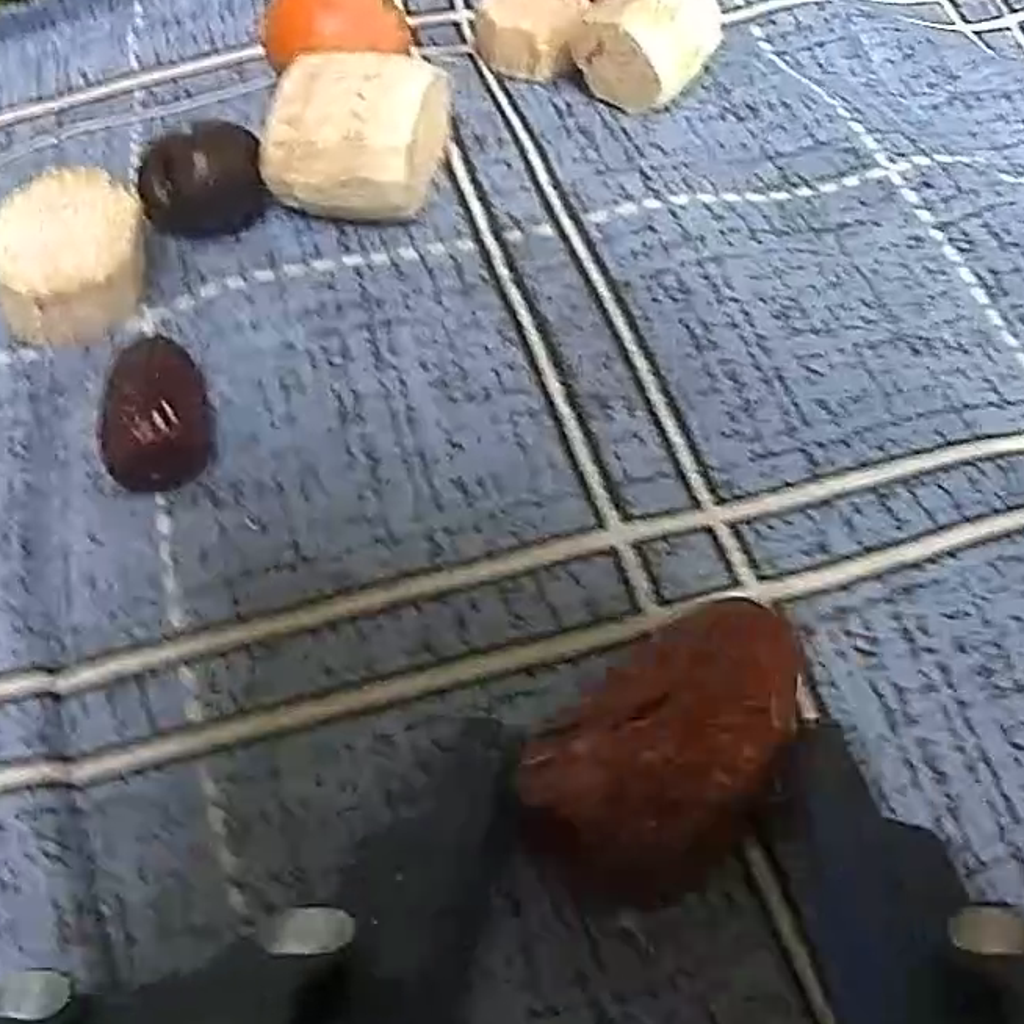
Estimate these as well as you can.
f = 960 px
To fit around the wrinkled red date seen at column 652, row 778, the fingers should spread 0.025 meters.
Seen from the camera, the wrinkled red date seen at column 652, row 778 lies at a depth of 0.106 meters.
